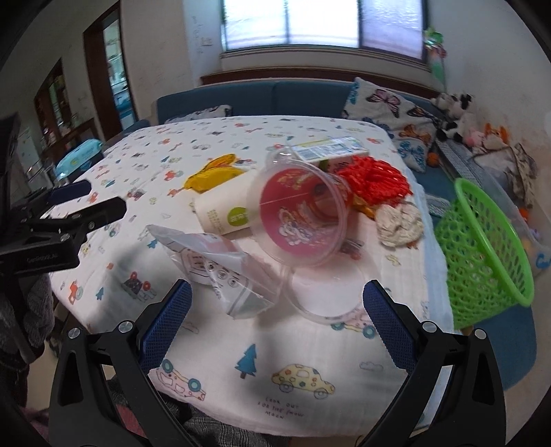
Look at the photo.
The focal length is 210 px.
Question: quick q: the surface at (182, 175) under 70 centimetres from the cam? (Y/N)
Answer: Y

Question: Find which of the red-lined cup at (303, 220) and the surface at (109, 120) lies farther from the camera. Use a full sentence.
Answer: Between the red-lined cup at (303, 220) and the surface at (109, 120), the object deeper in the scene is the surface at (109, 120).

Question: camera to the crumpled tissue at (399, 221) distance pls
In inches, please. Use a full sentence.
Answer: The distance between the lens and the crumpled tissue at (399, 221) is 8.0 inches.

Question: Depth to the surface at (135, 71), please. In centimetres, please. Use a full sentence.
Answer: The estimated depth of the surface at (135, 71) from the camera is 128.8 centimetres.

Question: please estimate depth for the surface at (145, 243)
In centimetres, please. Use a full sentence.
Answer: The distance from the camera to the surface at (145, 243) is 24.9 centimetres.

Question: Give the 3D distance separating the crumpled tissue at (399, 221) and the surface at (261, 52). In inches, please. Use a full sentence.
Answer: The Euclidean distance from the crumpled tissue at (399, 221) to the surface at (261, 52) measures 83.2 inches.

